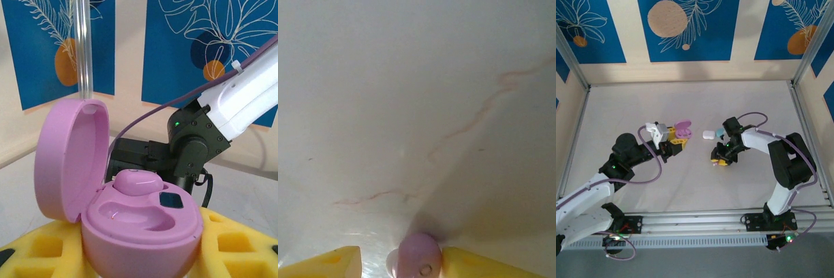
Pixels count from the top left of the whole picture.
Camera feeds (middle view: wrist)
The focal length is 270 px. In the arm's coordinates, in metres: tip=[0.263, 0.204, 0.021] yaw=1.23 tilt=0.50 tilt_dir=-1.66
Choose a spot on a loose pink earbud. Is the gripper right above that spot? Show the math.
Loose pink earbud: pixel (417, 264)
Spot straight below the gripper: (401, 259)
Offset right in the image ≈ 0.007 m
Offset up in the image ≈ 0.006 m
Image right, in the arm's axes = (cos(yaw), sin(yaw)) = (cos(1.23), sin(1.23)) = (0.334, 0.942)
Image up, in the arm's axes = (-sin(yaw), cos(yaw)) = (-0.942, 0.334)
Move = offset right × image right + offset up × image up = 0.007 × (0.334, 0.942) + 0.006 × (-0.942, 0.334) = (-0.003, 0.009) m
Goal = tip + move = (0.263, 0.204) + (-0.003, 0.009) = (0.260, 0.213) m
Length of the move = √((-0.003)² + 0.009²) = 0.009 m
Lined up (within 0.02 m)? 0.009 < 0.02, so yes
